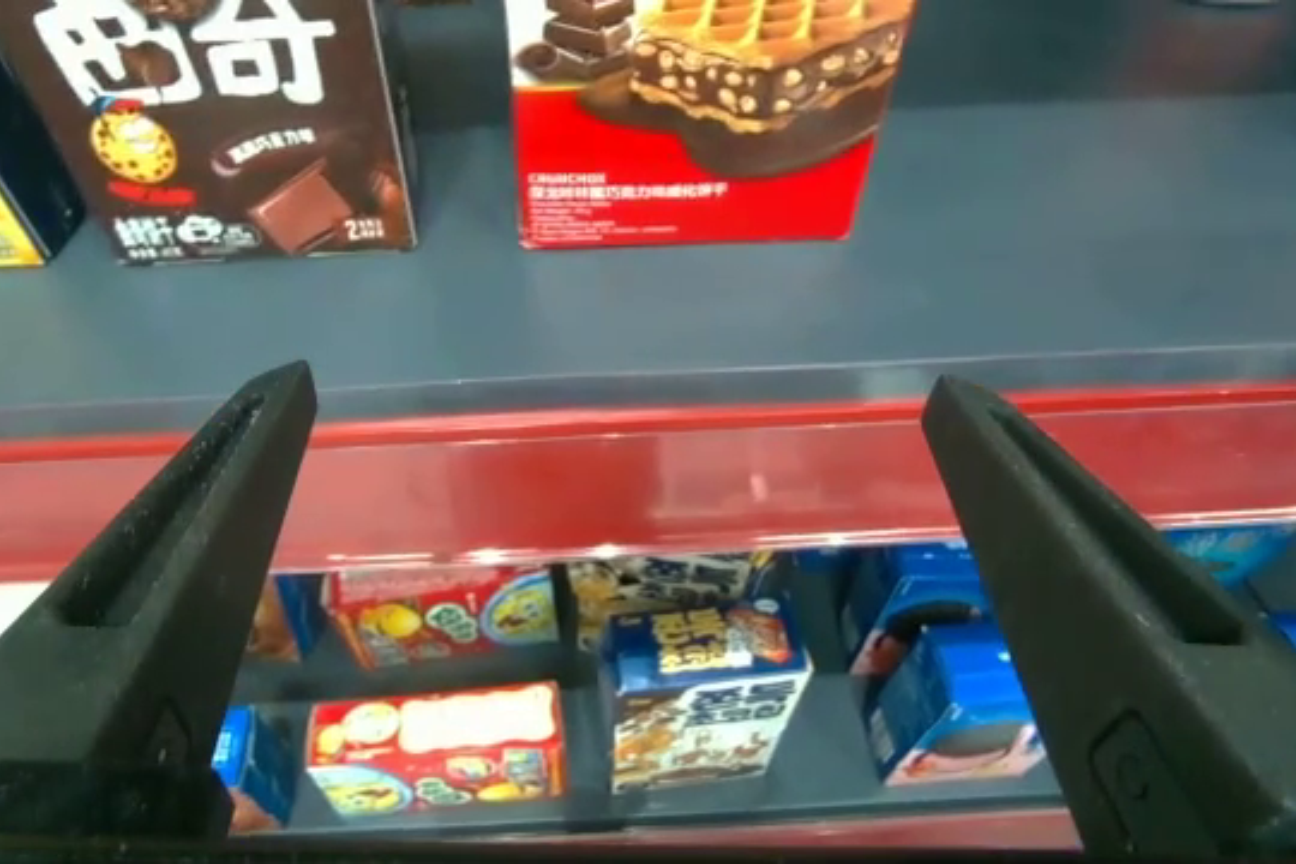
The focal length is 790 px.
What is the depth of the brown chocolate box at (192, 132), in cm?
21.7
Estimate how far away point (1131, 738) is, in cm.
7.8
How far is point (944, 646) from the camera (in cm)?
46.1
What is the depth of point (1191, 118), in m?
0.283
